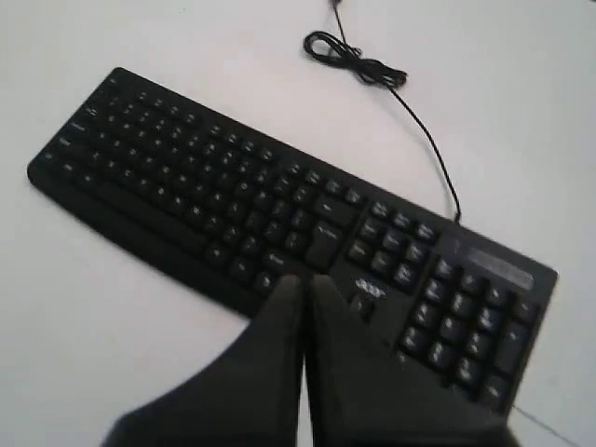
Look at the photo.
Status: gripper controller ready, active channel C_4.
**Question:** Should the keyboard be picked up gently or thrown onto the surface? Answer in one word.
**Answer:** Gently

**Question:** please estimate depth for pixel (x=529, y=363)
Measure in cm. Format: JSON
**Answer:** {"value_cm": 33.1}

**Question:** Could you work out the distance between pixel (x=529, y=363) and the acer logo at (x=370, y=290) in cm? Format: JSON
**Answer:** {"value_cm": 12.3}

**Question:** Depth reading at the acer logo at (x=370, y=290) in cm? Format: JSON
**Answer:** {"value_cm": 34.3}

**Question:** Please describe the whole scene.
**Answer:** A black wired keyboard lies diagonally on a plain, pale surface, with its cable partly bundled near the top. Dark parts of what looks like a gripper reach in from the bottom edge and cover part of the view.

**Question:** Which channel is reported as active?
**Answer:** Channel C_4

